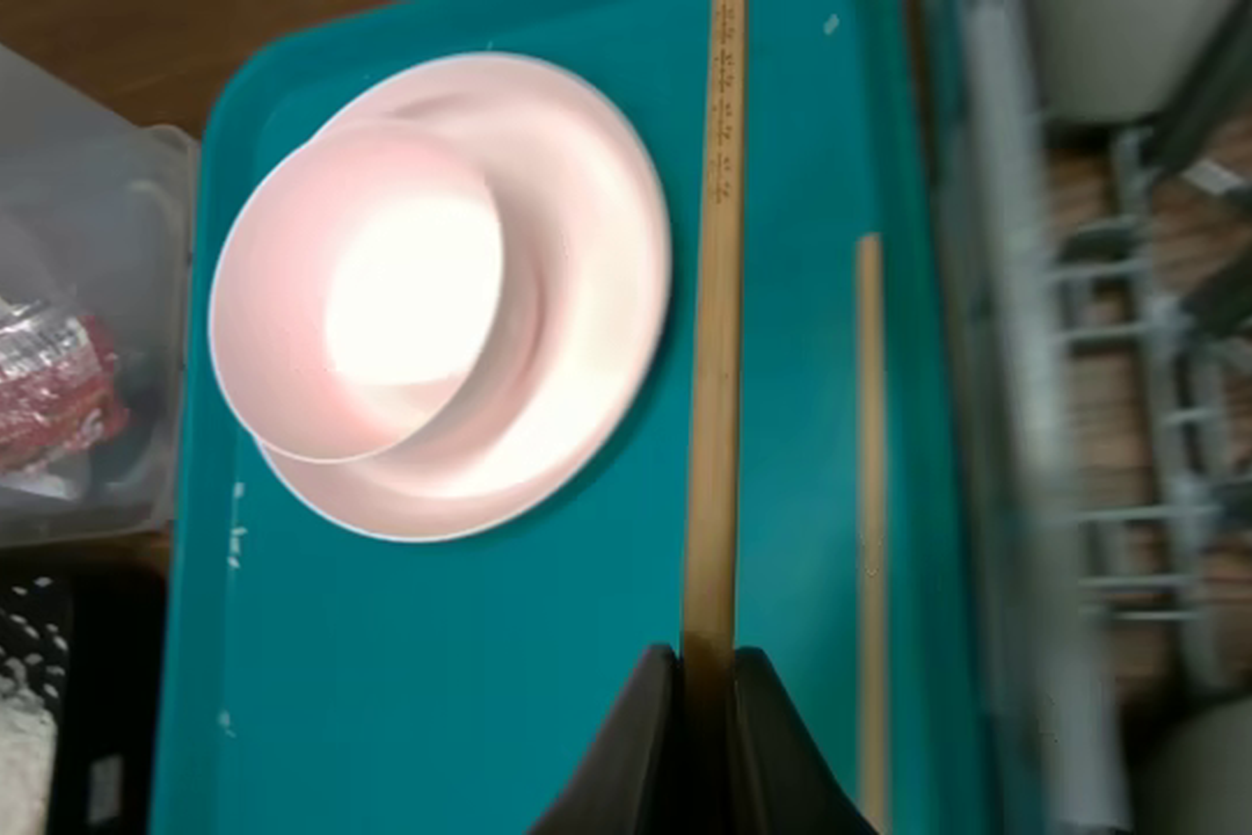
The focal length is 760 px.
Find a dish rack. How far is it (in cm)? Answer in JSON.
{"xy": [1172, 349], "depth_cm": 22.4}
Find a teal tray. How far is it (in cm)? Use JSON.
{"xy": [430, 673], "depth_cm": 28.2}
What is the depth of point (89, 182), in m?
0.301
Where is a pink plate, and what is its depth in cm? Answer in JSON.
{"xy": [599, 277], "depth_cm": 28.1}
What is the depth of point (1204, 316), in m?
0.223
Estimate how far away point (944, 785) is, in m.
0.222
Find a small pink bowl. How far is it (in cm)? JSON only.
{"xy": [360, 293], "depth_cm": 30.6}
